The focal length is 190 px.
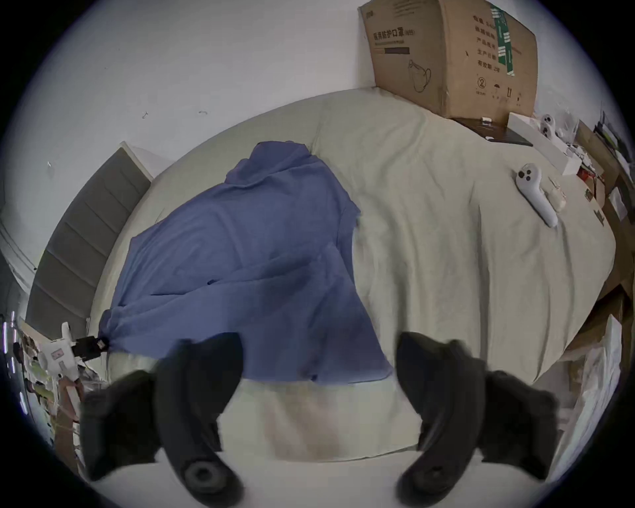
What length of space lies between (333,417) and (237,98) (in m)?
1.180

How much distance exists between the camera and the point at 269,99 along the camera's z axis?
73.0 centimetres

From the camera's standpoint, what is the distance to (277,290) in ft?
0.657

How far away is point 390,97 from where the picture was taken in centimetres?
52.0

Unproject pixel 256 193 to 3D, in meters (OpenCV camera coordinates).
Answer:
(-0.106, -0.107, 0.307)

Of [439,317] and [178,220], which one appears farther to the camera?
[178,220]

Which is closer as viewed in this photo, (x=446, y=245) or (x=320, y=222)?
(x=446, y=245)

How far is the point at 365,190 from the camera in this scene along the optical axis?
0.259 m

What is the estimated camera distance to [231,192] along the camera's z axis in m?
0.332

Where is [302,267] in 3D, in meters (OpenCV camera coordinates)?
(-0.018, 0.014, 0.211)

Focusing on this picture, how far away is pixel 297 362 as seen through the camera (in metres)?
0.155

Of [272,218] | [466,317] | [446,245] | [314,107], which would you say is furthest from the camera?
[314,107]

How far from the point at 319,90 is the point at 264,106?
0.984 feet

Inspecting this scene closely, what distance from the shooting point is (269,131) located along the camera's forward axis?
528mm

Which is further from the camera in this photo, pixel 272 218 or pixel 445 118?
pixel 445 118

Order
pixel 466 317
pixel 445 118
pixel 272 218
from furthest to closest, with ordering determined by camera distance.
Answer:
1. pixel 445 118
2. pixel 272 218
3. pixel 466 317

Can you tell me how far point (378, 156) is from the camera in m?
0.300

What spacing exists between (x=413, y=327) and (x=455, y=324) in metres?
0.044

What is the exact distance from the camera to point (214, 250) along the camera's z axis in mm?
269

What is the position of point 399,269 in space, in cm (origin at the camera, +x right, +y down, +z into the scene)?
(8.6, 1.6, 18.4)

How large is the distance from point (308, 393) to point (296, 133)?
0.558 m

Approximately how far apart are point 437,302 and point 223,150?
29.70 inches

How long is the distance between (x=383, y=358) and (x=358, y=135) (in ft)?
1.381
